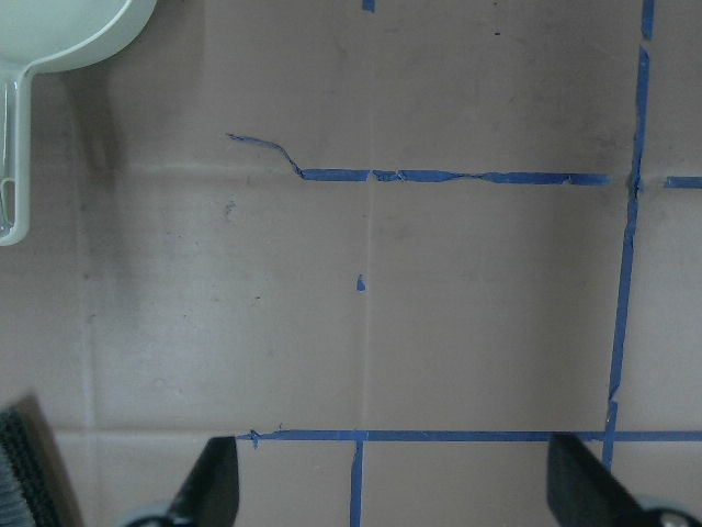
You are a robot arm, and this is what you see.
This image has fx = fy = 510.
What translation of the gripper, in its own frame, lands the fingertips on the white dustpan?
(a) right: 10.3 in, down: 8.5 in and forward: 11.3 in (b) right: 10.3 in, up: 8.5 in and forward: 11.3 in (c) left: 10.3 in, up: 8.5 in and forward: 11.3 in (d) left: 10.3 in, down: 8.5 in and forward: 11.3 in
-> c
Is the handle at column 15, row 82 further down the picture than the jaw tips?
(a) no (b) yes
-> a
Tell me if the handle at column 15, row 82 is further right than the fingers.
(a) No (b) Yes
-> a
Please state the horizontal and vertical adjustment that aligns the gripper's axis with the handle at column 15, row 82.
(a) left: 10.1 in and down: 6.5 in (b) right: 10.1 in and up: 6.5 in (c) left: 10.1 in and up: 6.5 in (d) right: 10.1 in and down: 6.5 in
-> c
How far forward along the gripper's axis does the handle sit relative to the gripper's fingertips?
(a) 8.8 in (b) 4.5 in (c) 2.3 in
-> a
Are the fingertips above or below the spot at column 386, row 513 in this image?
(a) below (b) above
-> b
